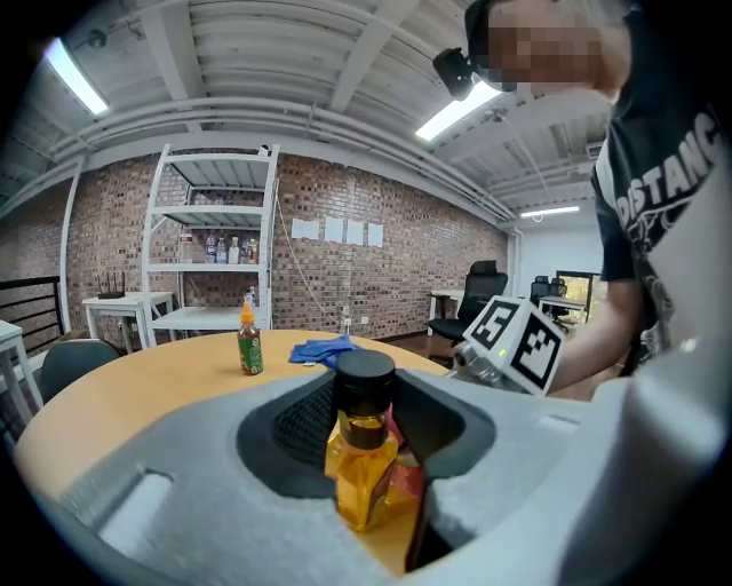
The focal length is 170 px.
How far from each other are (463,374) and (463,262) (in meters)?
3.534

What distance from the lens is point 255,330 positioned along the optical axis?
371mm

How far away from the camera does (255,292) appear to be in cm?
164.1

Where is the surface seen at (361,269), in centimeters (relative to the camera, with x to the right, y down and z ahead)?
(-4.1, -24.1, 216.6)

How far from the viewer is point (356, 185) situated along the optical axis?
201.4 cm

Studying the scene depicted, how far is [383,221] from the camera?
224.4 cm

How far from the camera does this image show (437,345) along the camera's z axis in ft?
7.745

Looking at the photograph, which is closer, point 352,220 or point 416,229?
point 352,220

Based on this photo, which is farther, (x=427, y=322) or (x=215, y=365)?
(x=427, y=322)

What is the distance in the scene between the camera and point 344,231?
2.005 meters

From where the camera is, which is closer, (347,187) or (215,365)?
(215,365)

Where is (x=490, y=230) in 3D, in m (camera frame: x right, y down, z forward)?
(3.004, -1.395, 3.515)

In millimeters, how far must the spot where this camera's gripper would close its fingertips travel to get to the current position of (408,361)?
429

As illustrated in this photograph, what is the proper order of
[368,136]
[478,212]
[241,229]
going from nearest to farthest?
[241,229] → [368,136] → [478,212]

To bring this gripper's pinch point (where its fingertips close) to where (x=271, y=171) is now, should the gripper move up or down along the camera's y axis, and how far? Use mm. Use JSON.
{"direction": "up", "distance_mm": 927}

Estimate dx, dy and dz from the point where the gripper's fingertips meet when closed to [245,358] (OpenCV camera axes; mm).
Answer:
(-292, 114, 236)

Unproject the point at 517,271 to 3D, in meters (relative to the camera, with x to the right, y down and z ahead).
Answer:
(3.954, -0.434, 3.621)

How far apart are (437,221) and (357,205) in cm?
147.7

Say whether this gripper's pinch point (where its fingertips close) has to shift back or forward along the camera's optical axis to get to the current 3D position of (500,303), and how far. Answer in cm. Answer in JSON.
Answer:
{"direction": "forward", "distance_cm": 4.2}

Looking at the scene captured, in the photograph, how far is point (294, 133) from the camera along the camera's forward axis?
1567 mm

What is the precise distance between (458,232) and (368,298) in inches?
86.75

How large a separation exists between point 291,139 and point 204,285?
6.314ft

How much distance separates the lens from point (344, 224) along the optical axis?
199.7 centimetres

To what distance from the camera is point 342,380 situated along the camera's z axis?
3.36 inches

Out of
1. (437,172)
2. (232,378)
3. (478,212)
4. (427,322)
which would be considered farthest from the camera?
(478,212)

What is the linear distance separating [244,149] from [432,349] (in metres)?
3.434

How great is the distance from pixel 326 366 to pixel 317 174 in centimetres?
210.4
